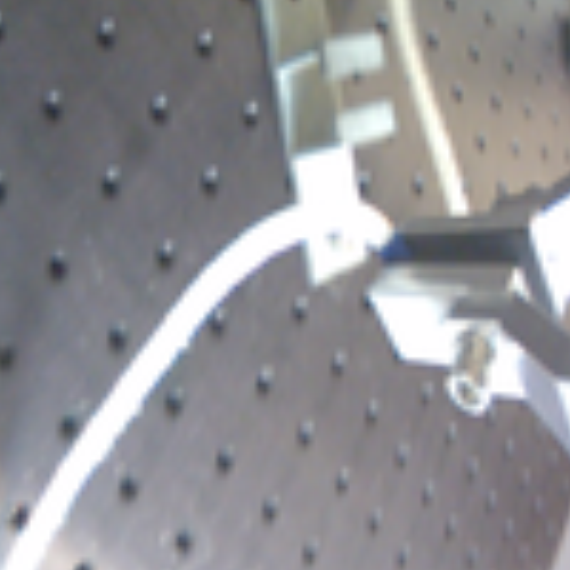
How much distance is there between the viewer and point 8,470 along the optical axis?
0.15 m

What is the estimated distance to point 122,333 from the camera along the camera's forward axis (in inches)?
7.00

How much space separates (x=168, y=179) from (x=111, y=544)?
0.09m

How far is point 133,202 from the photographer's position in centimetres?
17.9

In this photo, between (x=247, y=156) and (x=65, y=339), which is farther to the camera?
(x=247, y=156)

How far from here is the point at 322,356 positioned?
0.737 feet

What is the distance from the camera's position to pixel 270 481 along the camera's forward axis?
21.0 cm

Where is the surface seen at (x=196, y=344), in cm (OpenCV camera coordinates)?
(-2.8, 1.4, 19.3)

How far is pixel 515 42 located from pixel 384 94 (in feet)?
0.40

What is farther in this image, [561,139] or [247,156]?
[561,139]

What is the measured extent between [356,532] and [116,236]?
13.1 cm

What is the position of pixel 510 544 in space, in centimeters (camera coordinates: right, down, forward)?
(12.6, 10.8, 31.2)

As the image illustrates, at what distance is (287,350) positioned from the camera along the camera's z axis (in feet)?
0.70

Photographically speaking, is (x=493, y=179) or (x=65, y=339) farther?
(x=493, y=179)

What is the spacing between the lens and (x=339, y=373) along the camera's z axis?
0.23 m

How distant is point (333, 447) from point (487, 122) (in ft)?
0.51

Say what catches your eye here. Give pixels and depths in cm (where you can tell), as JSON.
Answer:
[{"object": "grey clip", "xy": [316, 88], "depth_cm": 21.4}, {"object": "cable", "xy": [162, 344]}]

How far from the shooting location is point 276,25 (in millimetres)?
209
